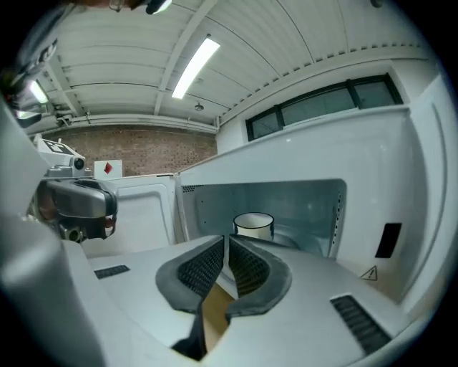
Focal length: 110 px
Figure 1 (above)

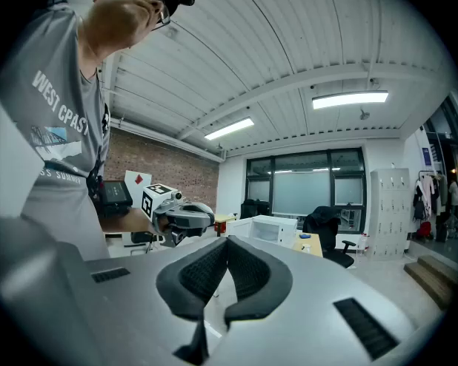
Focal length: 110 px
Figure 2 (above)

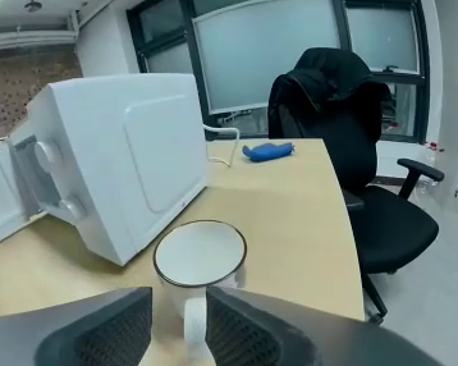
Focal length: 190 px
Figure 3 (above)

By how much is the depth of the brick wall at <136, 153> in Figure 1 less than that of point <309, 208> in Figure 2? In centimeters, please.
64 centimeters
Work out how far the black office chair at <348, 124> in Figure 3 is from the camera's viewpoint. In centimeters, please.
89 centimeters
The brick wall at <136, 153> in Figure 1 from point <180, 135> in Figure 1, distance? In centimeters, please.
129 centimeters
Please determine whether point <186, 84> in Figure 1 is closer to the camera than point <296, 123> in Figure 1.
yes
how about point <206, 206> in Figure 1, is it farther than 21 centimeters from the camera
yes
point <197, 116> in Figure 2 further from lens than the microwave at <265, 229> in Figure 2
yes
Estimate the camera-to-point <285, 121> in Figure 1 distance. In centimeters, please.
222 centimeters
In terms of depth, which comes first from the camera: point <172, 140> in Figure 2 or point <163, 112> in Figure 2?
point <163, 112> in Figure 2
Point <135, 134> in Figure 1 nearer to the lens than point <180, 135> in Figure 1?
yes
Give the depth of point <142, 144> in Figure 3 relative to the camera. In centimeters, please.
25 centimeters
